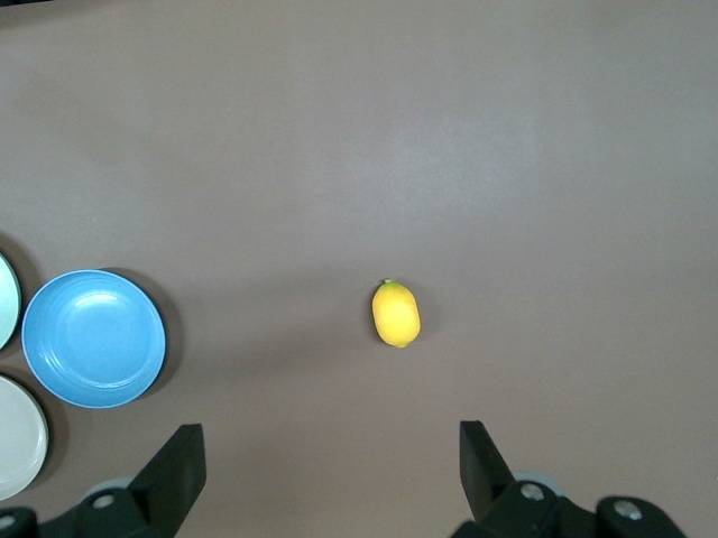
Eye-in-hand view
which is smaller irl, the lemon or the blue plate @ (x=93, y=331)
A. the lemon B. the blue plate
-> A.
Going from the lemon @ (x=395, y=308) to the blue plate @ (x=93, y=331), what are the camera-frame left/right, up/down and forward/back distances?
A. left by 42cm, then down by 4cm, then forward by 6cm B. right by 42cm, then down by 4cm, then forward by 6cm C. left by 42cm, then up by 4cm, then forward by 6cm D. right by 42cm, then up by 4cm, then forward by 6cm
-> A.
